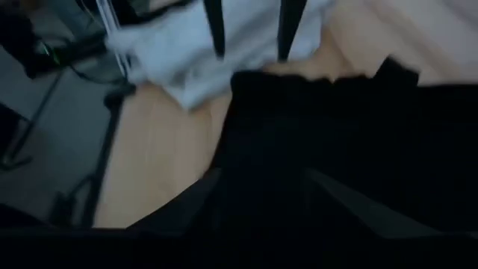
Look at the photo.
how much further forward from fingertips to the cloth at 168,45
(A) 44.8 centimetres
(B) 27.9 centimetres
B
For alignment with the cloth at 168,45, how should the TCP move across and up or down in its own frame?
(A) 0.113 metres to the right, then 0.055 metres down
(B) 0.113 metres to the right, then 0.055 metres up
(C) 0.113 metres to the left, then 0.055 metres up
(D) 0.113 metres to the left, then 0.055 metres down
C
